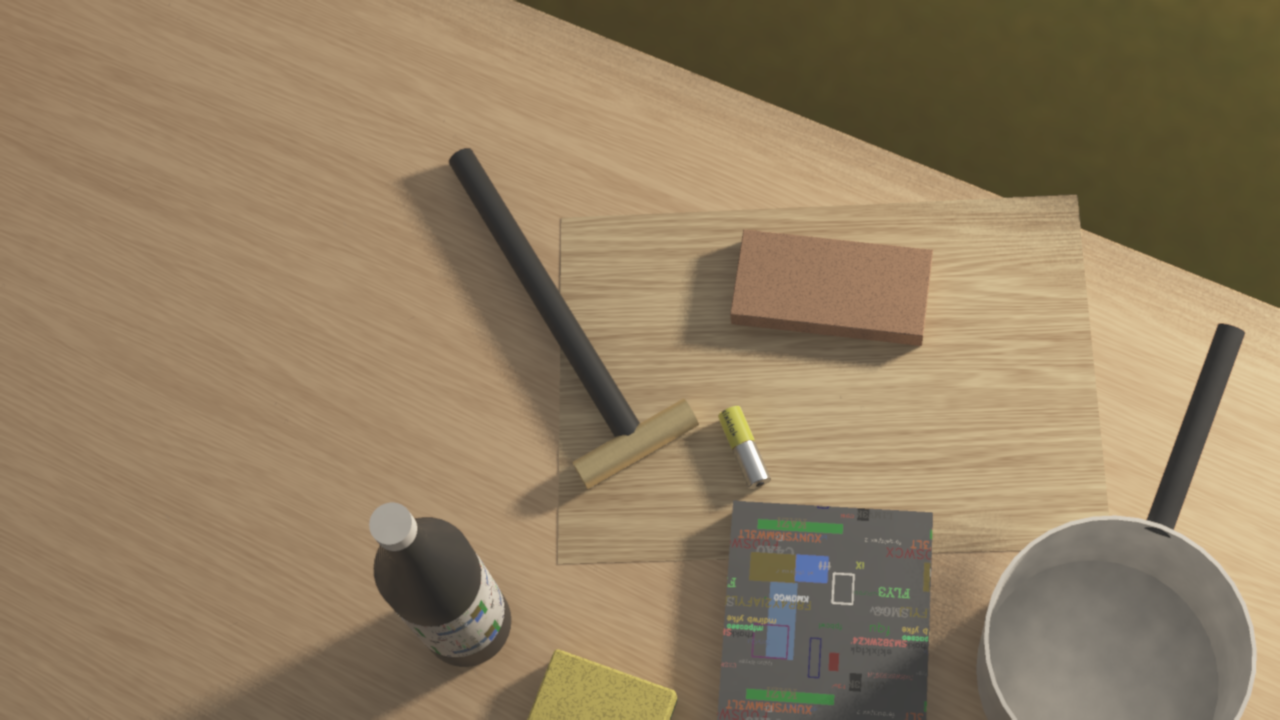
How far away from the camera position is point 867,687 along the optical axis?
149.8 centimetres

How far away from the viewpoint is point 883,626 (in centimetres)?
151.4

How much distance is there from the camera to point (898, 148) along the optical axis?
2.237m

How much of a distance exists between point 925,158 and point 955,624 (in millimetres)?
835

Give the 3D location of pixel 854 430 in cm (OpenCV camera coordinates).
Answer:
(18.4, 6.0, 160.0)

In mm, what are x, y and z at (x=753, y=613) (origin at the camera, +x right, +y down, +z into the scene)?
(93, 207, 1527)

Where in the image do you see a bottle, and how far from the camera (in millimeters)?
(438, 586), 1367 millimeters

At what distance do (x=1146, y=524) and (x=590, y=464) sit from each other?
0.457m

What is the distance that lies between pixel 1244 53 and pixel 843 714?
2.414 feet

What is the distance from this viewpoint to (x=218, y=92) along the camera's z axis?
1.777 m

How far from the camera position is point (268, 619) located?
1.587m

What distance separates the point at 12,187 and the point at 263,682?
0.548 metres

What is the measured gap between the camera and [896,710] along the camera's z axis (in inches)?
58.63

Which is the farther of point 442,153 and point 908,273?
point 442,153

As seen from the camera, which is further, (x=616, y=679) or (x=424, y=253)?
(x=424, y=253)

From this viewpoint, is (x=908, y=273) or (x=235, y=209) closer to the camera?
(x=908, y=273)

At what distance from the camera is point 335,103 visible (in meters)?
1.762

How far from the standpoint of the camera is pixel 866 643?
1510 mm

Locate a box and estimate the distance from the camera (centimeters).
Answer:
[832, 287], 162.3 centimeters
